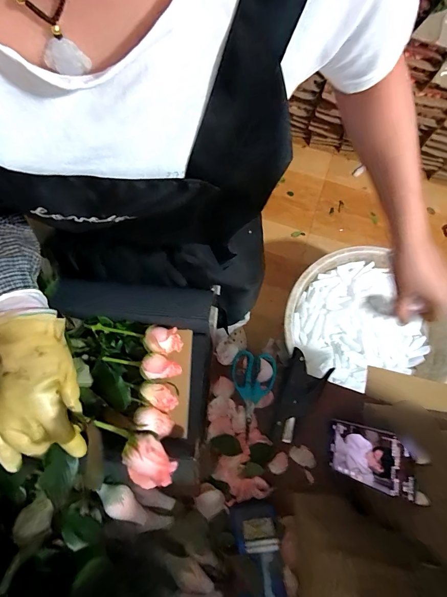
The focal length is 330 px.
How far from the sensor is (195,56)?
183 millimetres

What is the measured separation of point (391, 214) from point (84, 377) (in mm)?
445

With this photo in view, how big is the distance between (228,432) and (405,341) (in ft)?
2.903

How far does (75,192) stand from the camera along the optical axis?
244 mm

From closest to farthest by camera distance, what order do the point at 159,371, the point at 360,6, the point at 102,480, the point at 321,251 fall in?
the point at 360,6
the point at 159,371
the point at 102,480
the point at 321,251

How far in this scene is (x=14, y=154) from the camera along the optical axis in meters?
0.214

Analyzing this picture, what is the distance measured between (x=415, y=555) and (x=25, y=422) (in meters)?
0.450

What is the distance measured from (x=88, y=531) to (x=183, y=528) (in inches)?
5.33

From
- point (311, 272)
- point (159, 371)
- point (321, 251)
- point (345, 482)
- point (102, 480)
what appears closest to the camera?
point (159, 371)

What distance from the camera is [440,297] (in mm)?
426

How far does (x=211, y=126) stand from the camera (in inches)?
8.29

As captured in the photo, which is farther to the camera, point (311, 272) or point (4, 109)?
point (311, 272)

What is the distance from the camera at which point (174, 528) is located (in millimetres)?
491

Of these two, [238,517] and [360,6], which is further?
[238,517]

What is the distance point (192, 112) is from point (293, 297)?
0.940m

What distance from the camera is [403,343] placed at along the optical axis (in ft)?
3.836

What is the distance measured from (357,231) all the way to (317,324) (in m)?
0.702

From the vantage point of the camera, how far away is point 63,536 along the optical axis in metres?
0.419

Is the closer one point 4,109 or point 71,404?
point 4,109

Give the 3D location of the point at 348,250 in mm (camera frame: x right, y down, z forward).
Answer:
(419, -161, 1118)

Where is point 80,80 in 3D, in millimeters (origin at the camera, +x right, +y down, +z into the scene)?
(-77, -117, 178)

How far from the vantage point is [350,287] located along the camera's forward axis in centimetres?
120.5

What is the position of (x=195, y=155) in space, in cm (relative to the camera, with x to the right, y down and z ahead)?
(-1.9, -9.8, 22.7)
